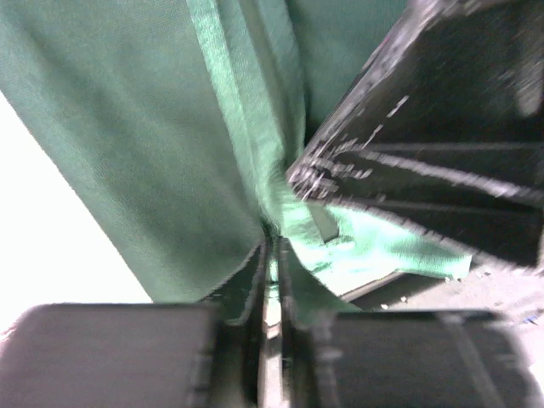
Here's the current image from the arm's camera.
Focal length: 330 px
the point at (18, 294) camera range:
14.7 centimetres
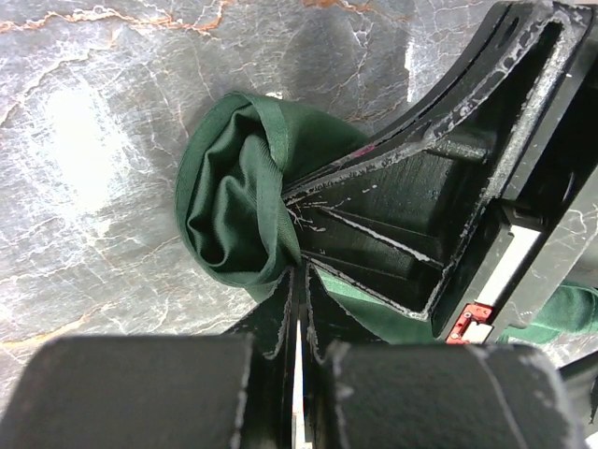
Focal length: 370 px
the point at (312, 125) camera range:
14.0 centimetres
